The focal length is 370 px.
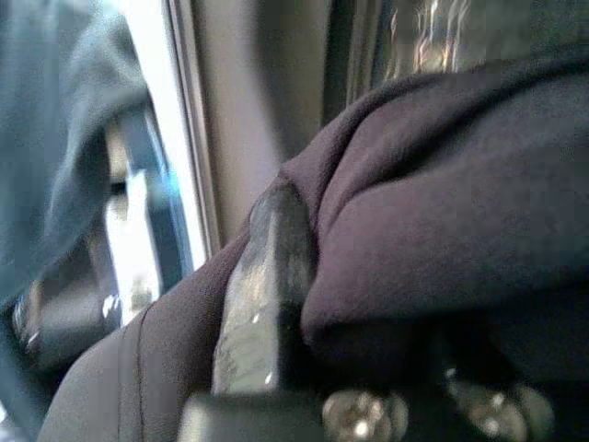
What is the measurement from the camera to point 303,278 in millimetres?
60

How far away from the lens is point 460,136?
5.7 cm

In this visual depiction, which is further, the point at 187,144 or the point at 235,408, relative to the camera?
the point at 187,144

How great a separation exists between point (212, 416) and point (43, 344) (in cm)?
27.4

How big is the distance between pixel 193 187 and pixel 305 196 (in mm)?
140

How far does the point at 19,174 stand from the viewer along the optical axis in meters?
0.219

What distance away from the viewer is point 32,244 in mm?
231

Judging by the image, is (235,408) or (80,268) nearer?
(235,408)

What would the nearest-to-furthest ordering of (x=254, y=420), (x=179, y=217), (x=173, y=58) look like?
(x=254, y=420) < (x=173, y=58) < (x=179, y=217)

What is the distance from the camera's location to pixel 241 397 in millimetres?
56

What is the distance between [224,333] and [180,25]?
15.1cm

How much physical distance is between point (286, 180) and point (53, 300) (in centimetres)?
24.2

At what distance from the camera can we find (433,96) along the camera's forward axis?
0.200 feet

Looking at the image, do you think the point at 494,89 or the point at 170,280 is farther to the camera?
the point at 170,280

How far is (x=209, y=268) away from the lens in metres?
0.093

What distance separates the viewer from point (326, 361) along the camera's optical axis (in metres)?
0.057

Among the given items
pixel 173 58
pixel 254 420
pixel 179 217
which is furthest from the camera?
pixel 179 217

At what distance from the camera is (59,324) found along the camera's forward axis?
0.860ft

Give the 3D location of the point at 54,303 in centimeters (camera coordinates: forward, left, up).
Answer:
(25.5, 16.4, -6.0)

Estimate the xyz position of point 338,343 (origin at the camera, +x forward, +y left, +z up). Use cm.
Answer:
(5.6, -0.7, -1.9)

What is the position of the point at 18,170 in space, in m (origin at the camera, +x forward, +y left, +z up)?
(0.218, 0.162, 0.027)

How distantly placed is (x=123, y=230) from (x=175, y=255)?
0.036 metres

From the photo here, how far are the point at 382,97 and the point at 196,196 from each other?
0.502 ft
